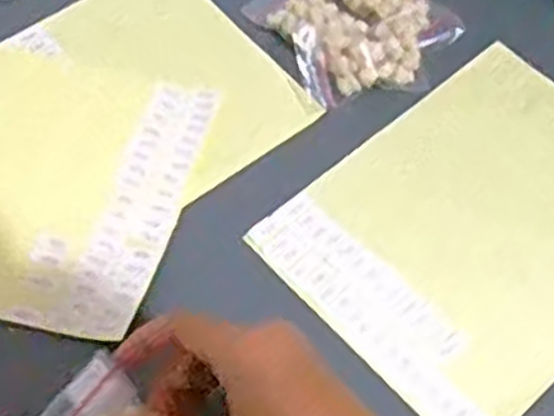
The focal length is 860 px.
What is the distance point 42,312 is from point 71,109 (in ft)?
0.427

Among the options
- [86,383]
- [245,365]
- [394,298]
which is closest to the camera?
[245,365]

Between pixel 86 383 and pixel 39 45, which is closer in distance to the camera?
pixel 86 383

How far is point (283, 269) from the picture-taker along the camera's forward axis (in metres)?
0.445

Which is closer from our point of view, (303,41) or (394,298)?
(394,298)

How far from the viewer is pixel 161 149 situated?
0.489 metres

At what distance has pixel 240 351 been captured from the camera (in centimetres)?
34.0

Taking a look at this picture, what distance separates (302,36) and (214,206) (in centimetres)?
11.0

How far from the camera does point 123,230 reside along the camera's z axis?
46.2 cm

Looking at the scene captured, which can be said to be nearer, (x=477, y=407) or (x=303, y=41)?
(x=477, y=407)

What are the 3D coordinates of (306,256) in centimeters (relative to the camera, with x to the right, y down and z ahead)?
(1.5, 2.6, 44.8)

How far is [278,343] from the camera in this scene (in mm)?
339

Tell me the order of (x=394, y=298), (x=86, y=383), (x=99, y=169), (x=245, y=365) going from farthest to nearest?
(x=99, y=169) > (x=394, y=298) > (x=86, y=383) > (x=245, y=365)

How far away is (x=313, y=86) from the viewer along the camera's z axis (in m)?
0.502

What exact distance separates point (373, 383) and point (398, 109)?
0.175 metres

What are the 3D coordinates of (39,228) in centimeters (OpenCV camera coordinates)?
(-12.5, 1.1, 46.4)

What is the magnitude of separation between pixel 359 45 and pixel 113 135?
15.1cm

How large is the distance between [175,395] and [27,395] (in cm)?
9.7

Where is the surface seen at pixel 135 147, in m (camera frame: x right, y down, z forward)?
(-0.080, -0.034, 0.491)

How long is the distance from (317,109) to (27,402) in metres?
0.223

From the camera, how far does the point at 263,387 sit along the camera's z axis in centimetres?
33.2

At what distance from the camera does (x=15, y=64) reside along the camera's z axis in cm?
52.4

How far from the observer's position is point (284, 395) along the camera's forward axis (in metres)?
0.329
